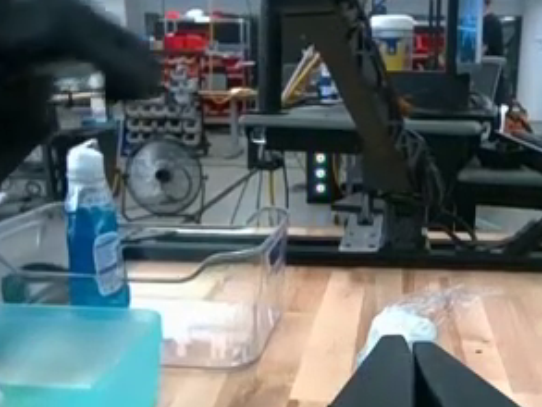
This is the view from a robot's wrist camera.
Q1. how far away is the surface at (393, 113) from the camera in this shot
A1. ~69.7 cm

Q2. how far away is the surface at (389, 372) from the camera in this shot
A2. ~8.5 cm

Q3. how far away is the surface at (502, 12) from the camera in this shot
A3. ~403.3 cm

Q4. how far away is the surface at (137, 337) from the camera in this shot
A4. ~43.6 cm

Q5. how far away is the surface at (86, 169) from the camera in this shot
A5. ~55.9 cm

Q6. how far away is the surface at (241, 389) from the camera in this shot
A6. ~50.2 cm

